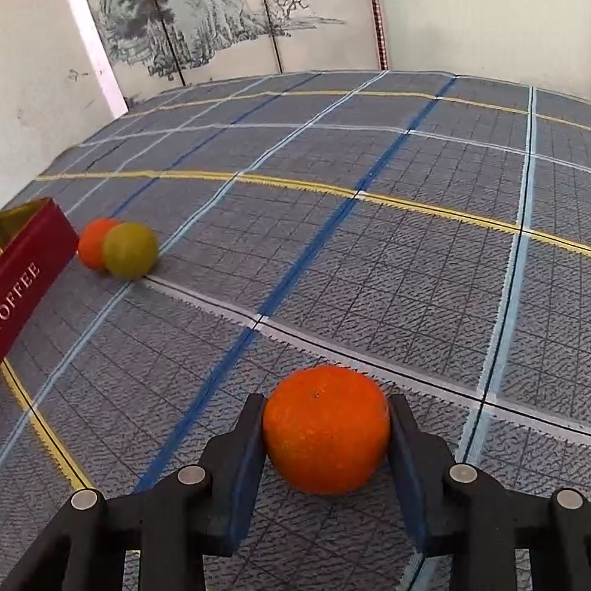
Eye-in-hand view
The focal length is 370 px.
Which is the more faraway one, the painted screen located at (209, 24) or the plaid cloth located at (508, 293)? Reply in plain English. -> Of the painted screen located at (209, 24) and the plaid cloth located at (508, 293), the one with the larger depth is the painted screen.
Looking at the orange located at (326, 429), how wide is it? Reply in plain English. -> The width across the orange located at (326, 429) works out to 1.4 inches.
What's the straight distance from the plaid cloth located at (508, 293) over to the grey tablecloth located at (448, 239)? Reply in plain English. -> The actual distance between the plaid cloth located at (508, 293) and the grey tablecloth located at (448, 239) is close to 1.8 inches.
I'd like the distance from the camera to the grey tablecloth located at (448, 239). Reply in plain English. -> The grey tablecloth located at (448, 239) lies at roughly 7.4 inches from the camera.
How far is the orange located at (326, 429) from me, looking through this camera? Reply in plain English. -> The scene depth at the orange located at (326, 429) is 3.7 inches.
